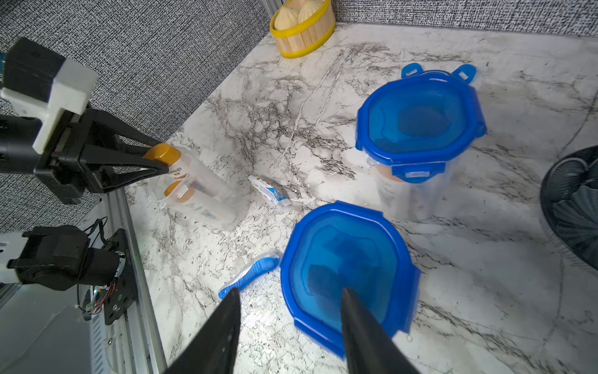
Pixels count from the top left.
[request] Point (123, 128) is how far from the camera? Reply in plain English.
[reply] Somewhere near 9.7 in.
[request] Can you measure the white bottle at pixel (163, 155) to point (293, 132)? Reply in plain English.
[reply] That's roughly 9.8 in.
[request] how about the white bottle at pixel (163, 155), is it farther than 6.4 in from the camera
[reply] yes
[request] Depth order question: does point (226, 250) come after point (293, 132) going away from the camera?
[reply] no
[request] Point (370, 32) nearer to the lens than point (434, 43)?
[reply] no
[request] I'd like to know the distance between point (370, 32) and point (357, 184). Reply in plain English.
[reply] I get 14.5 in.
